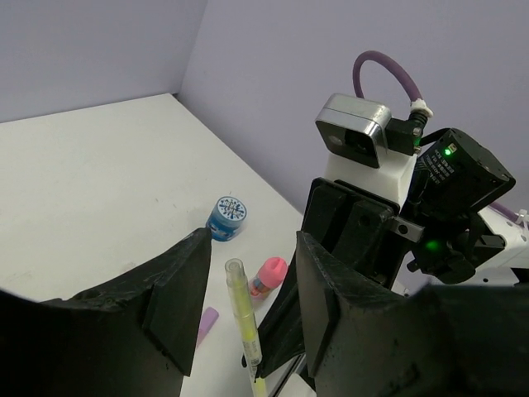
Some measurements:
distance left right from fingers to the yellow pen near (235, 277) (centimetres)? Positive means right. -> -0.6
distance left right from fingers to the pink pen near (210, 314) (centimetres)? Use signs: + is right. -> -8.6
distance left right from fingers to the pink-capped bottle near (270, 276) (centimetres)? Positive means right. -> +1.4
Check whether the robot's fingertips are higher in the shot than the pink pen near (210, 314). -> yes
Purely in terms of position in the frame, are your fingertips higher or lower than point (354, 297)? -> higher
